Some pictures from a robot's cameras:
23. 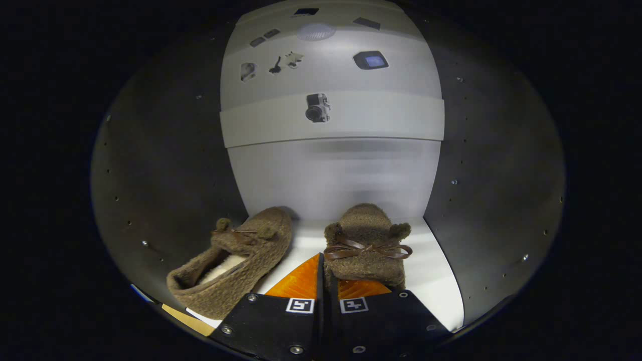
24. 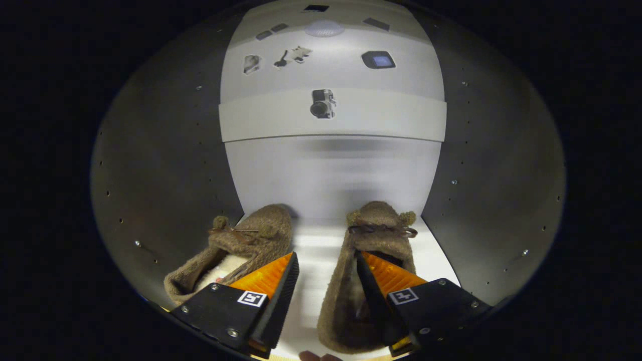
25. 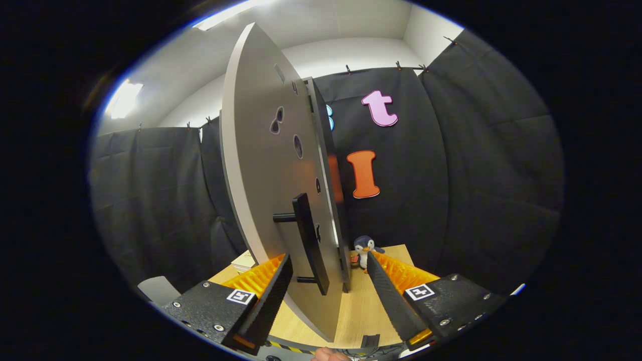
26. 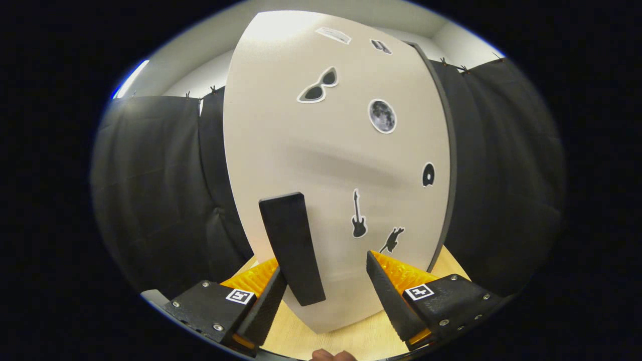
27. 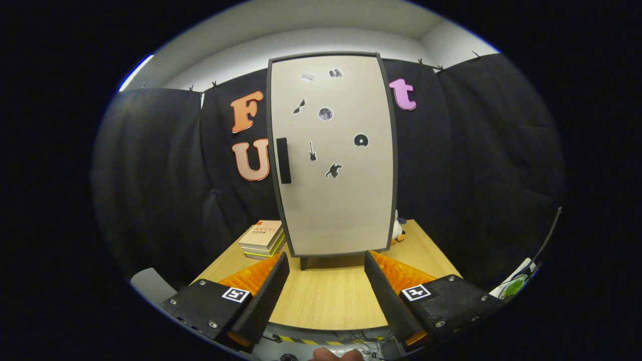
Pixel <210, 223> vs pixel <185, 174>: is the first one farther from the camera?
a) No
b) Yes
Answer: b)
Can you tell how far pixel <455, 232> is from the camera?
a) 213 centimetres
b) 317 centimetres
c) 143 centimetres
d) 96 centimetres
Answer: d)
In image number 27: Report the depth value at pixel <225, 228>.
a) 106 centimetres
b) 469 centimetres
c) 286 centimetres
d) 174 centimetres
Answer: a)
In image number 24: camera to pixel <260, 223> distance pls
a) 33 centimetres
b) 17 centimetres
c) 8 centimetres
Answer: b)
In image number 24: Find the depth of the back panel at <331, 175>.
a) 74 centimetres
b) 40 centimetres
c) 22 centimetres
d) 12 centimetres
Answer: c)
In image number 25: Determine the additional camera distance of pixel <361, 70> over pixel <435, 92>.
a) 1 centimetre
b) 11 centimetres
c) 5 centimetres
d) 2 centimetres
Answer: b)
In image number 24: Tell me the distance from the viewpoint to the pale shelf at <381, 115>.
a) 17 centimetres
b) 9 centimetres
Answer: a)
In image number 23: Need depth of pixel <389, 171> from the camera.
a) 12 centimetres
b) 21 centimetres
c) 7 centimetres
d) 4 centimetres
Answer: b)
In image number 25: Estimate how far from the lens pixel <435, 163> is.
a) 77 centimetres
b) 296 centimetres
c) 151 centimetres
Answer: a)
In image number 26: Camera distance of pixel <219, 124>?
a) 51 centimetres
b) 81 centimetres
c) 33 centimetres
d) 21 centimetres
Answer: b)
